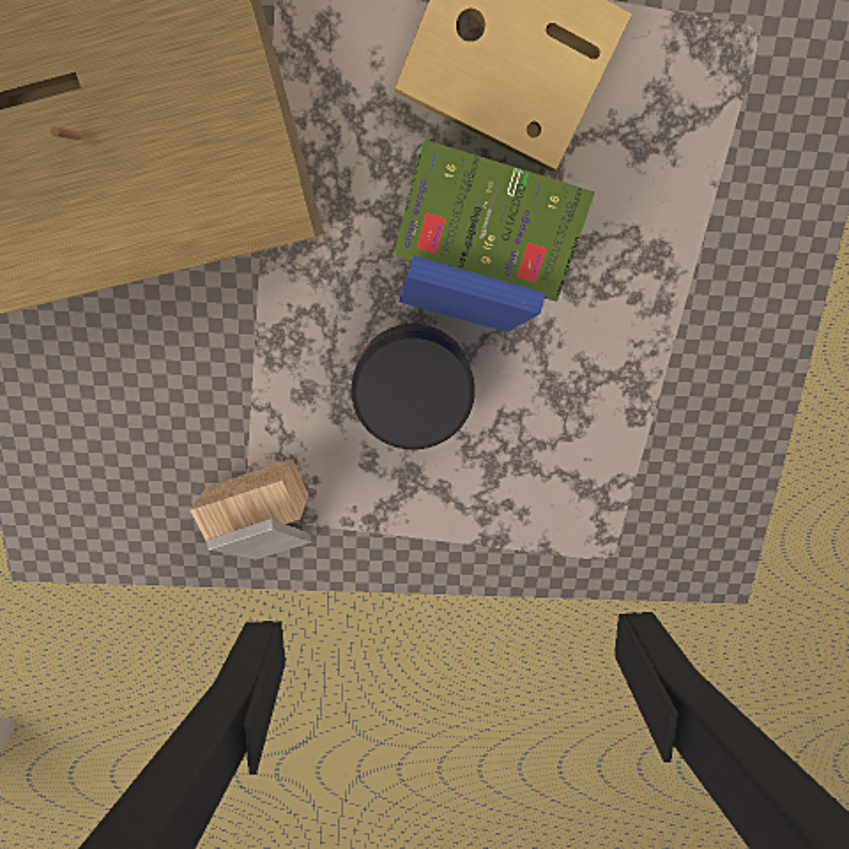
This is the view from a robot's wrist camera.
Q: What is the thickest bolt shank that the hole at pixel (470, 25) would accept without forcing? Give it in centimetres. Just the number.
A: 1.7
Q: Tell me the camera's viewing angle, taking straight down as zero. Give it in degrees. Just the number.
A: 20
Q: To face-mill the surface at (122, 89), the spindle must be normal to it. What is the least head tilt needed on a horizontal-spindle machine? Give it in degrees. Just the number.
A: 90
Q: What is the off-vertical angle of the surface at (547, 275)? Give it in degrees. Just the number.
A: 90
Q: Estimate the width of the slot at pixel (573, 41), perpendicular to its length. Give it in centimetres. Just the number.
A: 0.7
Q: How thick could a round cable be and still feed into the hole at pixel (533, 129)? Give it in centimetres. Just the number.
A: 0.9
